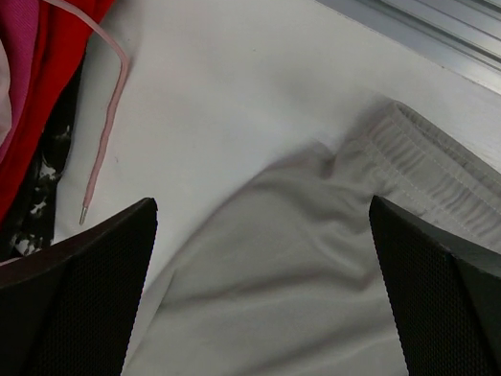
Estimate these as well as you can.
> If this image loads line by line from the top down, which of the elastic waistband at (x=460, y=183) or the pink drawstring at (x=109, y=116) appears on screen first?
the pink drawstring
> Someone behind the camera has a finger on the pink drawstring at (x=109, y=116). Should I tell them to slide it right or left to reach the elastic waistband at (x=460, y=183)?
right
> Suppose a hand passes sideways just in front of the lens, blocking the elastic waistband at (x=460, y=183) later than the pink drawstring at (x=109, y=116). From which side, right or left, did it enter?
left
